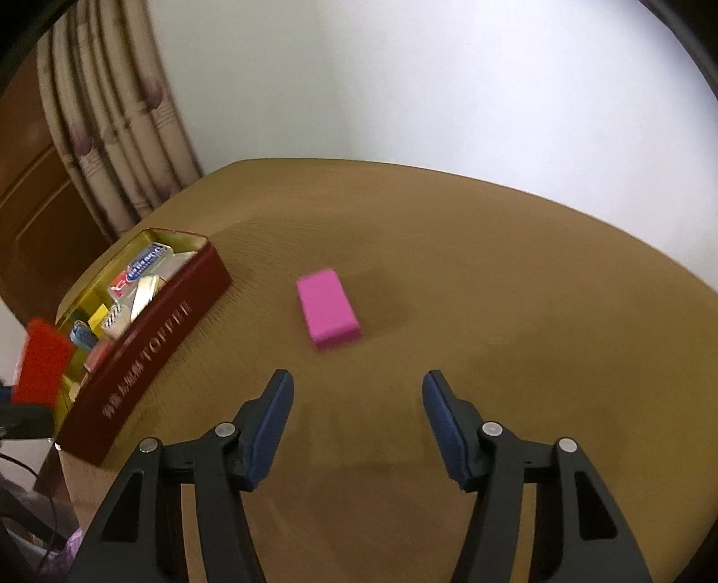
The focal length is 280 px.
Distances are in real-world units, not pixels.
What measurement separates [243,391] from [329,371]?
0.194 ft

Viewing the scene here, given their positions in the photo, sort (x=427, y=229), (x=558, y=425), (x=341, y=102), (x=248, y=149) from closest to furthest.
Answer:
1. (x=558, y=425)
2. (x=427, y=229)
3. (x=341, y=102)
4. (x=248, y=149)

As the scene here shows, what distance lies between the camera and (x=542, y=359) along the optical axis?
5.60 inches

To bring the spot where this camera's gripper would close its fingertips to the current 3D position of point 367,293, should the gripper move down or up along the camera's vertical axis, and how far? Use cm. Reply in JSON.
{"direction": "up", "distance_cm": 4.6}

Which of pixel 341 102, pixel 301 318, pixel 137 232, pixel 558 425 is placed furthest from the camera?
pixel 137 232

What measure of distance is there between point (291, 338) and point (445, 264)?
130 mm

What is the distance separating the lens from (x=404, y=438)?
130 mm

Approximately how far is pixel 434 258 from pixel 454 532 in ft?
0.63

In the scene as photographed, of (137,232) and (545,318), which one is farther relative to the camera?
(137,232)

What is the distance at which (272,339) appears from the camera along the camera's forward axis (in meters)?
0.19

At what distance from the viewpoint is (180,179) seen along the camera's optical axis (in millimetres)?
751

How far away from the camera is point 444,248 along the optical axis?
0.22m

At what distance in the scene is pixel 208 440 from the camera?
0.07 metres

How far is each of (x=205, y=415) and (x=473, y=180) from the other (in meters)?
0.37

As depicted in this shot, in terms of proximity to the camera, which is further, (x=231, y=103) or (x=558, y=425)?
(x=231, y=103)

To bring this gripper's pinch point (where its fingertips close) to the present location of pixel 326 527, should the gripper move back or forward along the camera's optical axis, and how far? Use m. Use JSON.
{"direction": "back", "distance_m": 0.026}

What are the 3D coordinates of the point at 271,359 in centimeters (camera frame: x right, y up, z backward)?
(-6.0, -3.5, -17.7)

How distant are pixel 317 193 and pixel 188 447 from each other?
332 millimetres

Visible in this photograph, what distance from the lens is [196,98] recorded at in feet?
1.70

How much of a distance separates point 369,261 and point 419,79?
0.28m

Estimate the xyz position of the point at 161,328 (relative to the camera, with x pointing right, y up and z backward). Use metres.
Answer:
(-0.155, -0.016, -0.175)

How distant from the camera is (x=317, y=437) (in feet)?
0.45

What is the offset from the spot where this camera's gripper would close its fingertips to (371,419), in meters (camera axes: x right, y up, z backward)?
(0.004, -0.024, -0.011)

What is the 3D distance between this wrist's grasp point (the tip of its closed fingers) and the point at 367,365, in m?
0.03

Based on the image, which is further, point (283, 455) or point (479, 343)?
point (479, 343)

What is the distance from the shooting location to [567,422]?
11.3cm

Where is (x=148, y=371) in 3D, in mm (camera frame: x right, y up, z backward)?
(-169, -51, -169)
